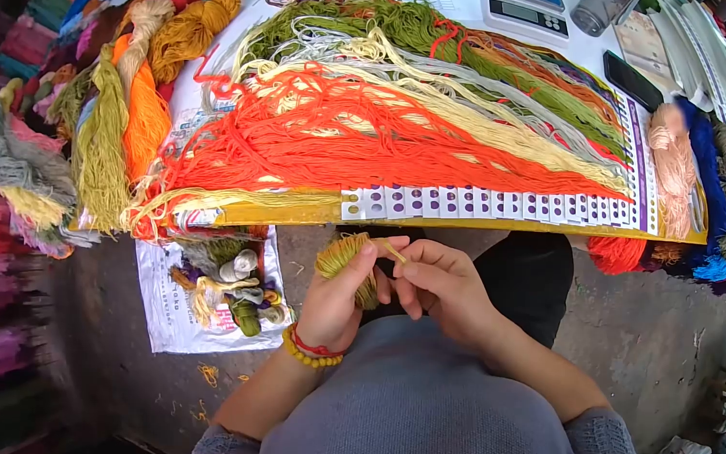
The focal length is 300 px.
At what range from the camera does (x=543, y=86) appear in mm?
324

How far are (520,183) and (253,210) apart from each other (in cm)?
33.3

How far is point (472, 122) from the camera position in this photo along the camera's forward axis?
32.4 cm

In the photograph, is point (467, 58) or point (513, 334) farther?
point (467, 58)

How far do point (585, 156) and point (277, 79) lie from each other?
419mm

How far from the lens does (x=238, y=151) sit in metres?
0.346

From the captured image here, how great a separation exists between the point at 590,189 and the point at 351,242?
32.6 cm

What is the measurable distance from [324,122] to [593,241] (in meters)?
0.724

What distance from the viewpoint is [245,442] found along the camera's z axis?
221mm

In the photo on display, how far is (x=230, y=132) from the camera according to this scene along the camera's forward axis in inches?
13.57

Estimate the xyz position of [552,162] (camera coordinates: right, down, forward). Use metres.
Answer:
(0.244, -0.090, 0.326)

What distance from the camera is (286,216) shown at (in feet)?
1.180

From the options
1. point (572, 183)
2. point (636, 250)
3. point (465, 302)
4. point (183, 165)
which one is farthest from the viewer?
point (636, 250)

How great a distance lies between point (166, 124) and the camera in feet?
1.246

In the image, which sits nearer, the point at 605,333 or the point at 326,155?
the point at 326,155

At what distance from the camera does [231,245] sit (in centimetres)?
97.8

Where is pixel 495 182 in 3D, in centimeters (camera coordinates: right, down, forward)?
(15.6, -5.5, 32.8)

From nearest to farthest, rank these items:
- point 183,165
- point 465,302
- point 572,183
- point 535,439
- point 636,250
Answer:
point 535,439 → point 465,302 → point 572,183 → point 183,165 → point 636,250

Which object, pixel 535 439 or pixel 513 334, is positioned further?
pixel 513 334

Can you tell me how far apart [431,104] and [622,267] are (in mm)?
717

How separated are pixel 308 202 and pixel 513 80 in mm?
312

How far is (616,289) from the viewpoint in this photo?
891 millimetres

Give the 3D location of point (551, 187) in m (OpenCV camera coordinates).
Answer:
(0.238, -0.056, 0.321)
